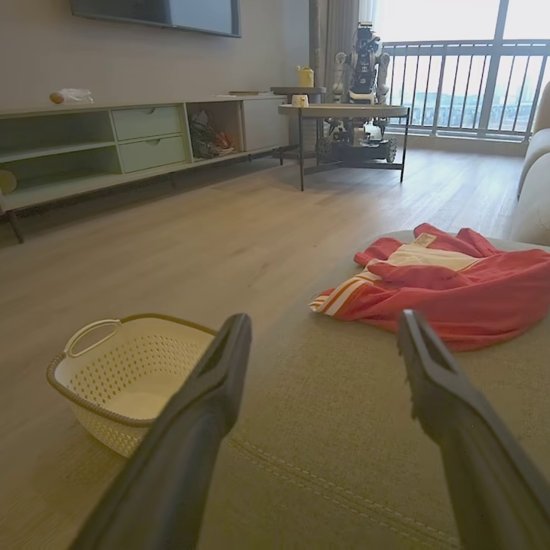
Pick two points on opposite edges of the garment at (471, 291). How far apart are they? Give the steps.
True span ≈ 22.9 cm
Opposite edges: (355, 261), (546, 312)
Span in the image = sqrt((546 - 355)^2 + (312 - 261)^2) = 198 px
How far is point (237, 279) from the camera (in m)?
1.30
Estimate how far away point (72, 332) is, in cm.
100.1
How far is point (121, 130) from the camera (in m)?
1.80
